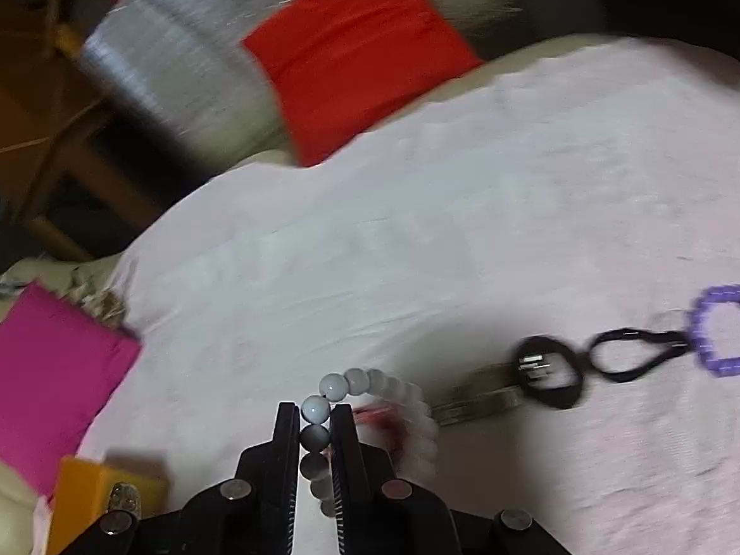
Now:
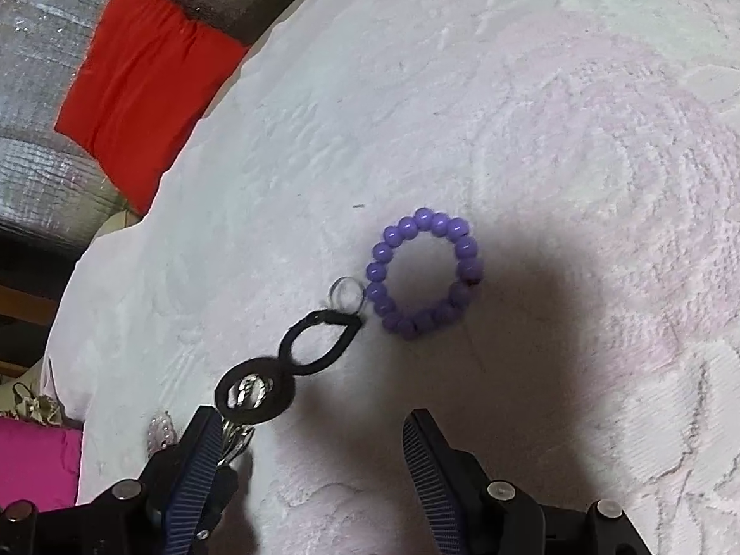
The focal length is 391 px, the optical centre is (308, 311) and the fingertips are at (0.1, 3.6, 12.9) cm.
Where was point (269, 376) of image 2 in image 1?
[572, 366]
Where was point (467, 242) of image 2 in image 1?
out of view
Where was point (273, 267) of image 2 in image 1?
[582, 271]
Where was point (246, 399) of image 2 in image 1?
[546, 375]
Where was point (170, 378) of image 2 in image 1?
[389, 332]
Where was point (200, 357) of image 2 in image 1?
[461, 324]
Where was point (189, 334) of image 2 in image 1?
[436, 296]
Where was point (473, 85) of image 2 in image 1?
out of view
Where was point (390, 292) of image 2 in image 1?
[704, 336]
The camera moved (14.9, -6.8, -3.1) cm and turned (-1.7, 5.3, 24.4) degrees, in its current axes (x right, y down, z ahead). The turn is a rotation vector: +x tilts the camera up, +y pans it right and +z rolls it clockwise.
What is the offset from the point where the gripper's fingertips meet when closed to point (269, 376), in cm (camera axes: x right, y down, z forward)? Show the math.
Match in image 1: (572, 366)
Lens distortion: too large to triangulate
Estimated depth ≈ 21.8 cm
Right of the camera = (x − centre x) × depth / focal length = (269 − 308) × 21.8 / 391 = -2.2 cm
Down from the camera = (y − centre y) × depth / focal length = (376 − 311) × 21.8 / 391 = 3.6 cm
From the fingertips = (right, down, depth) − fingertips = (-2.2, 3.6, 21.8) − (0.1, 3.6, 12.9) = (-2.3, 0.0, 8.9) cm
Is that point where the fingertips would close? no
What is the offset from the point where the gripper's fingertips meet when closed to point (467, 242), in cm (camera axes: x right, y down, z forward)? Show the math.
Match in image 1: out of view, so can't triangulate
Estimated depth ≈ 14.1 cm
Right of the camera ≈ 6.2 cm
Down from the camera ≈ -2.7 cm
From the fingertips = (right, down, depth) − fingertips = (6.2, -2.7, 14.1) − (0.1, 3.6, 12.9) = (6.1, -6.3, 1.2) cm
Is that point where the fingertips would close? no
